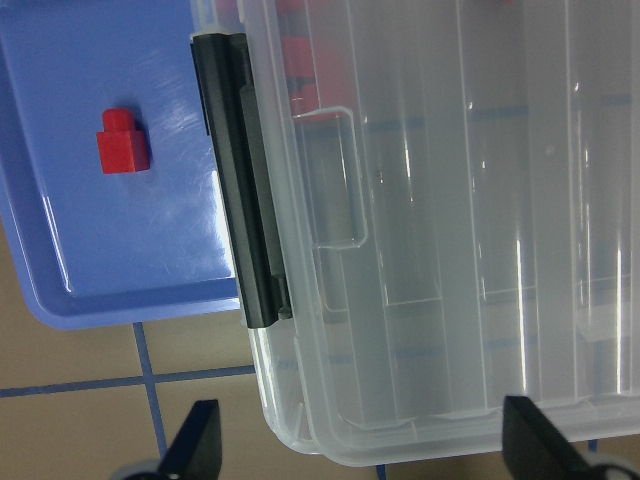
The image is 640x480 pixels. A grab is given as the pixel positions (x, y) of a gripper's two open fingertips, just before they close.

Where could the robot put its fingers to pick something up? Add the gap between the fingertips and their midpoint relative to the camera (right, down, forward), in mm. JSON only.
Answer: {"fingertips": [[100, 102], [148, 181]], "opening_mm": 81, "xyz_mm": [-184, -92, 430]}

